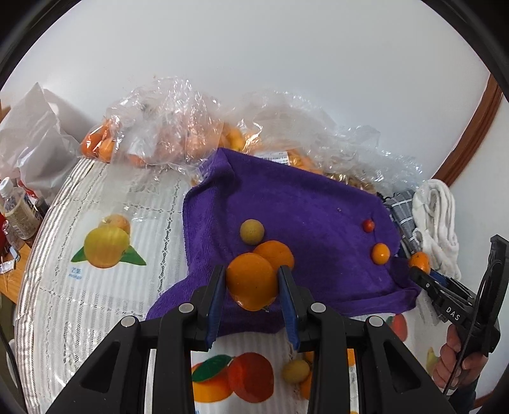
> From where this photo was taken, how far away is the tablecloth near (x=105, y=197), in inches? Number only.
8
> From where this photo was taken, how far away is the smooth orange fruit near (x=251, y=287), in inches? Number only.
4
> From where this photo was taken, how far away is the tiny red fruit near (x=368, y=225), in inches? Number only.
12
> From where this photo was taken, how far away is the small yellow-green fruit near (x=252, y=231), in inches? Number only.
8
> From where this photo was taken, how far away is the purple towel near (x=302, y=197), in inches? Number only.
12
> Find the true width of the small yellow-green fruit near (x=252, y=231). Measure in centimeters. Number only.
3
